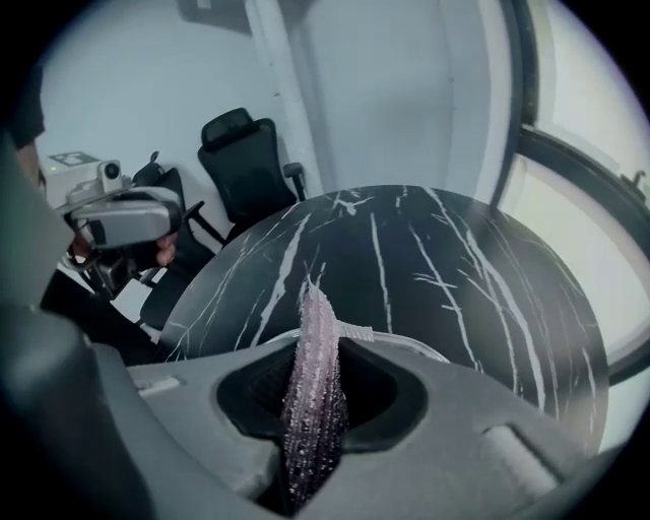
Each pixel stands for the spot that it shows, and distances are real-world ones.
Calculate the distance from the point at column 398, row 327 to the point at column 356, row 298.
Approximately 0.059 metres
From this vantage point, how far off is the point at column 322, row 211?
Approximately 0.340 metres
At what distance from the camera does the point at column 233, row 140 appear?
Approximately 0.681 metres
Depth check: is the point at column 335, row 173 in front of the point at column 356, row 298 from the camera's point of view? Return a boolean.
False
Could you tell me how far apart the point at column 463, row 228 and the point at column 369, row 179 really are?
Approximately 0.509 metres
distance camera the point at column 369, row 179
Approximately 0.627 metres
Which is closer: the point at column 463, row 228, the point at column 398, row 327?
The point at column 398, row 327
